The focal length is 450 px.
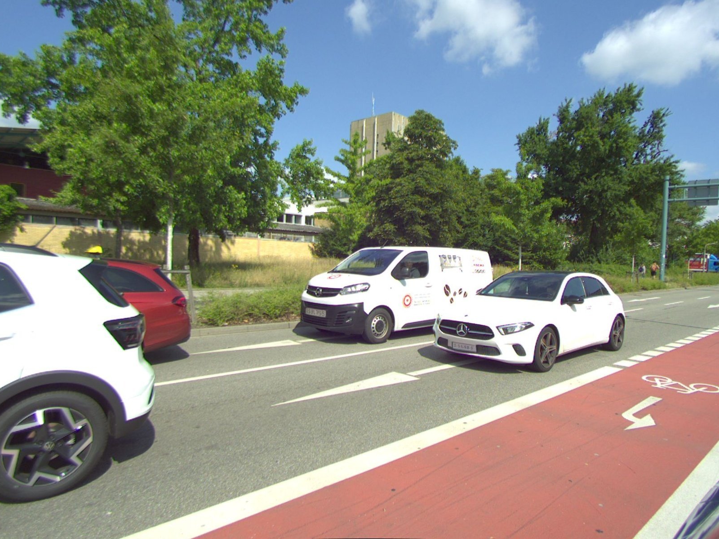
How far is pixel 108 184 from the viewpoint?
568 inches

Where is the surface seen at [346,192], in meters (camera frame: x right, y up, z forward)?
(-0.74, 4.22, 25.16)

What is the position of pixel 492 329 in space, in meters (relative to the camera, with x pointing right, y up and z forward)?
(1.89, -0.83, 6.28)

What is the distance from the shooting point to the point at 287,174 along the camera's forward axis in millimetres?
22047

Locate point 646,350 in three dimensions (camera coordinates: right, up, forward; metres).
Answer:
(5.28, -1.44, 8.08)

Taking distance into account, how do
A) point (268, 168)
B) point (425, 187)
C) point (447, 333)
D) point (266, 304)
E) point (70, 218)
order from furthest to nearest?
point (425, 187) > point (70, 218) > point (268, 168) > point (266, 304) > point (447, 333)

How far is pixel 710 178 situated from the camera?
30132mm

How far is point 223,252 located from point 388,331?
2484cm

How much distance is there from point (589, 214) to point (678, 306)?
29564 millimetres

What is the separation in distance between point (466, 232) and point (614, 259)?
16056 mm

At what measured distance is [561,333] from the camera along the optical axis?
6.63 metres

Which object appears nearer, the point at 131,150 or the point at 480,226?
the point at 131,150

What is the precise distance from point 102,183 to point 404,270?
1037 cm

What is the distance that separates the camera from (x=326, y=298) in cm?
833

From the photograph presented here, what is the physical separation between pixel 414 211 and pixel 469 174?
522 inches

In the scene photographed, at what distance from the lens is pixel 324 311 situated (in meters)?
8.12

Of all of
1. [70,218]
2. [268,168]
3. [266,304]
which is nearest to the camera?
[266,304]

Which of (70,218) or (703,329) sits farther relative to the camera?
(70,218)

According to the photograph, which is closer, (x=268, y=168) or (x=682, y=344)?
(x=682, y=344)

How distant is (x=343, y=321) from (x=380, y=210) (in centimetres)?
2578

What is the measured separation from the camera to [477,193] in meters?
43.6

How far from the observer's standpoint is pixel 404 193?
110 feet

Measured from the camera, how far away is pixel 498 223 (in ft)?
57.9
